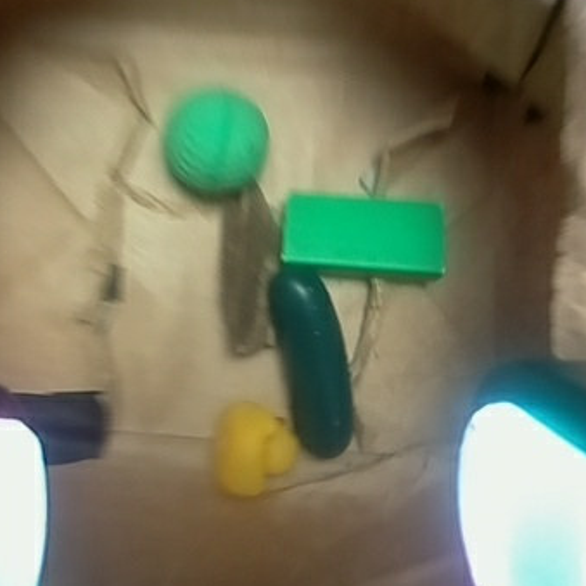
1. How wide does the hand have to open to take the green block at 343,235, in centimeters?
Close to 3 centimeters.
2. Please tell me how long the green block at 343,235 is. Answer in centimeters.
around 6 centimeters
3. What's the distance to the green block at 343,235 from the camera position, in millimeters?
Estimated at 211 millimeters.
